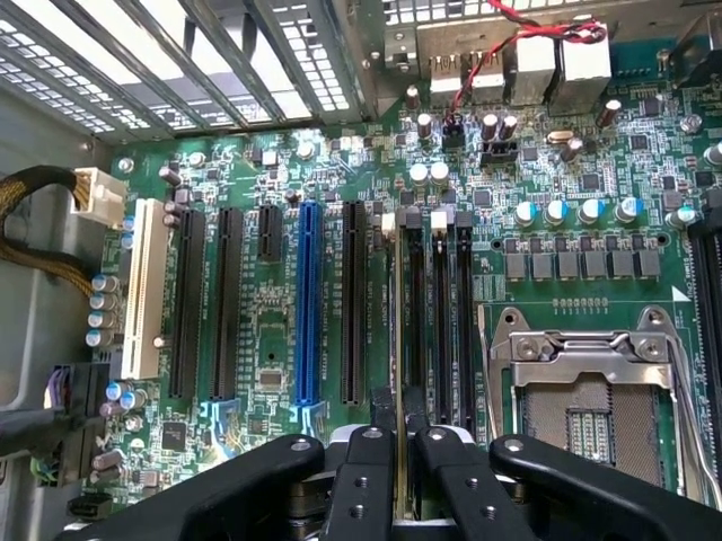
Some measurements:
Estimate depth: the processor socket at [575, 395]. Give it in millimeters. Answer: 176 mm
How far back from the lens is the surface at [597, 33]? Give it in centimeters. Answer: 17.1 cm
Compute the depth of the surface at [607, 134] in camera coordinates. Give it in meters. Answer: 0.193 m
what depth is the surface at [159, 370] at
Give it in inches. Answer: 8.4 in
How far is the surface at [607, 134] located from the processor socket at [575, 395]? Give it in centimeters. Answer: 11.3 cm
